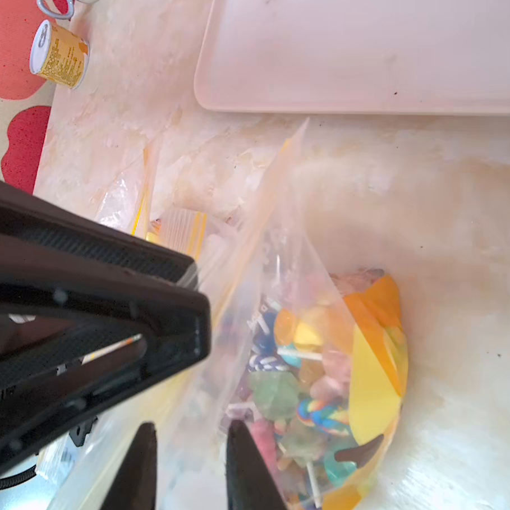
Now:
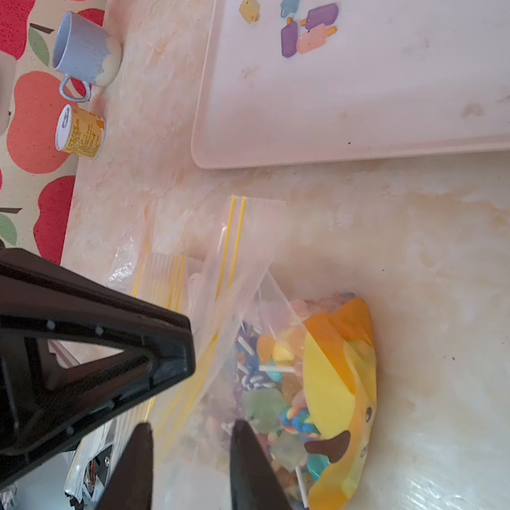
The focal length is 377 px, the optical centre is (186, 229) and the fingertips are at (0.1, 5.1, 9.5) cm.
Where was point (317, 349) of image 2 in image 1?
[362, 341]
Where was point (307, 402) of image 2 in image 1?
[342, 402]
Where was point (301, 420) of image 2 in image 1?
[324, 415]
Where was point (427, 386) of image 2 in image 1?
[461, 382]
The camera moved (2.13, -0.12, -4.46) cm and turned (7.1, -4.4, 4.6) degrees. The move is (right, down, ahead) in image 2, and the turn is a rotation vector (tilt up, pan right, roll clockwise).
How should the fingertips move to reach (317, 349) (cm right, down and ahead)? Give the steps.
In image 1: (362, 341)
Lens distortion: small
With the camera's turn undone = (362, 341) rotated by (-7.1, 4.4, -4.6) degrees = (419, 383)
Parallax in x = 419 - 317 = 102 px
Pixels from centre = 419 - 186 = 233 px
Depth = (focal length * move right - pixels from centre * move ahead) / parallax = (377 * 2.13 - 233 * (-4.46)) / 102 = (803.01 - (-1039.18)) / 102 = 1842.19 / 102 = 18.1 cm
Right of the camera: about 6.2 cm
Down from the camera: about 5.3 cm
Offset = (right, down, depth) - fingertips = (6.2, 5.3, 18.1) - (0.1, 5.1, 9.5) = (6.1, 0.2, 8.6) cm
Between the fingers? no
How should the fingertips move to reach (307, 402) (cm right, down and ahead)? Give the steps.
In image 1: (342, 402)
Lens distortion: small
With the camera's turn undone = (342, 402) rotated by (-7.1, 4.4, -4.6) degrees = (406, 454)
Parallax in x = 406 - 307 = 99 px
Pixels from centre = 406 - 186 = 220 px
Depth = (focal length * move right - pixels from centre * move ahead) / parallax = (377 * 2.13 - 220 * (-4.46)) / 99 = (803.01 - (-981.2)) / 99 = 1784.21 / 99 = 18.0 cm
Right of the camera: about 5.8 cm
Down from the camera: about 7.7 cm
Offset = (right, down, depth) - fingertips = (5.8, 7.7, 18.0) - (0.1, 5.1, 9.5) = (5.7, 2.6, 8.5) cm
Between the fingers? no
